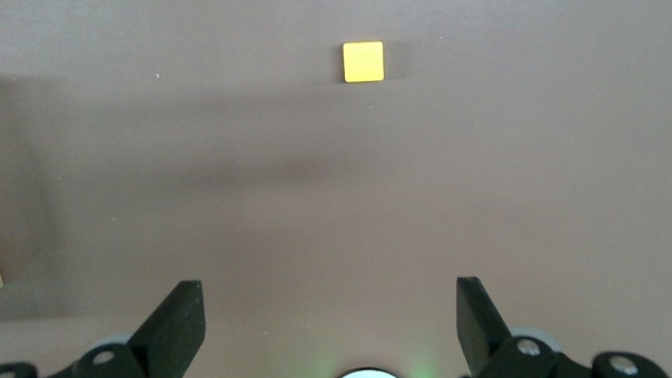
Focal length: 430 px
Lateral shift needed to align the end effector with the small bright yellow cube @ (x=362, y=55) (centimeters)?
Around 2 centimetres right.
camera to the small bright yellow cube @ (x=362, y=55) distance pls
(Unit: centimeters)
56 centimetres.
As the gripper's camera sees it, which way, up or down, to aim at the small bright yellow cube @ (x=362, y=55)?
Shift up.
